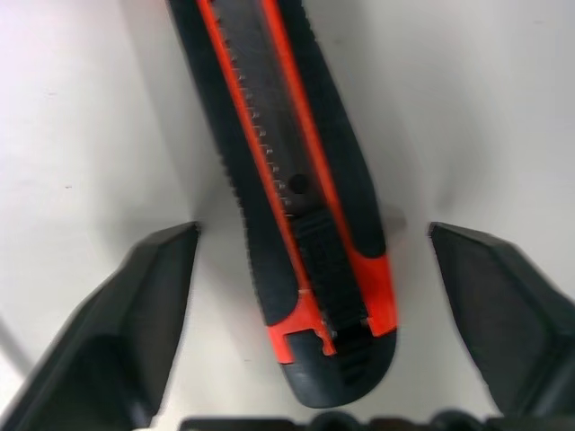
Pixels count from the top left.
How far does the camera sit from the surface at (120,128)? about 0.091 metres
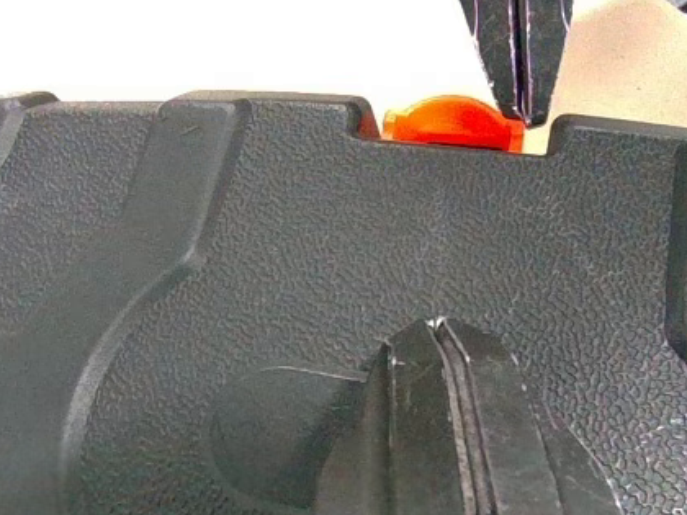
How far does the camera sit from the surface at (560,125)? about 0.116 metres
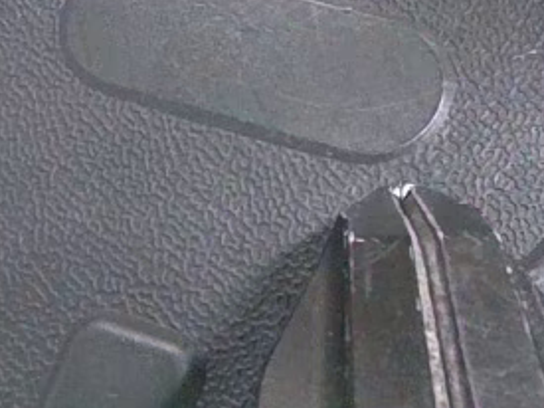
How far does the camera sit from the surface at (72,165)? about 0.112 metres
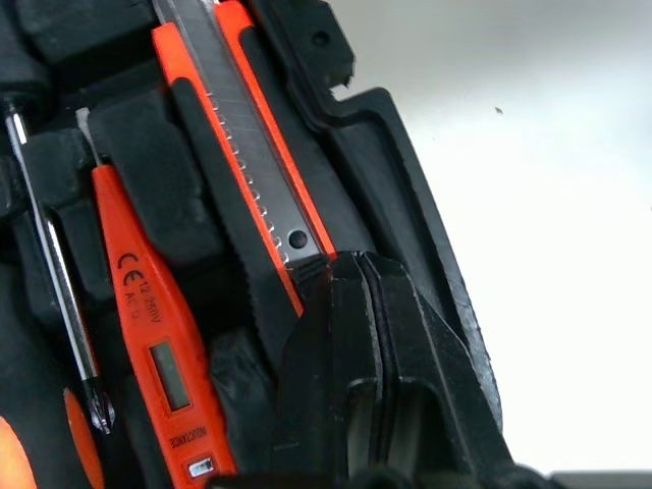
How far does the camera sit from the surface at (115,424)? about 0.102 metres
